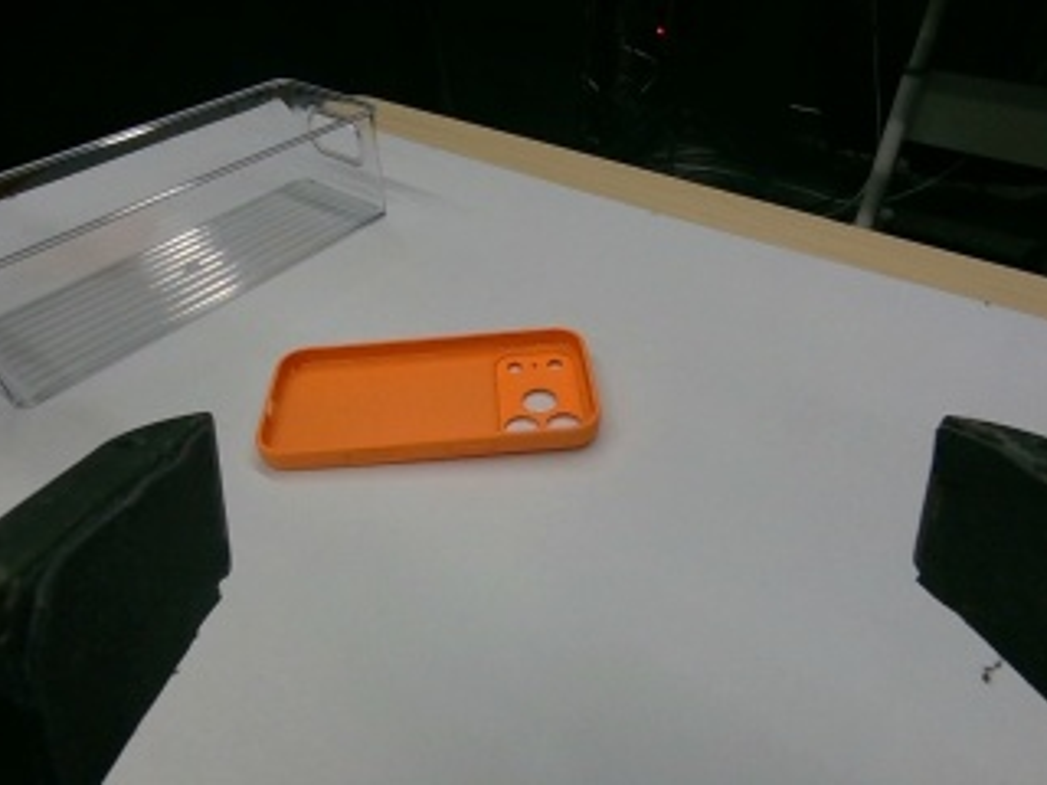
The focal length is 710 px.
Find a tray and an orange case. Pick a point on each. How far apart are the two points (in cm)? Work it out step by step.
Tray: at (76, 253), depth ~ 34.2 cm
Orange case: at (456, 397), depth ~ 34.0 cm
Difference across the image ~ 19.7 cm
Depth difference = 34.2 - 34.0 = 0.2 cm
Straight-line distance = sqrt(difference across the image**2 + depth difference**2) = sqrt(19.7**2 + 0.2**2) = 19.7 cm
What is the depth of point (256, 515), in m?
0.291
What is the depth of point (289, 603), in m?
0.259
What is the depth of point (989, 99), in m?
1.398
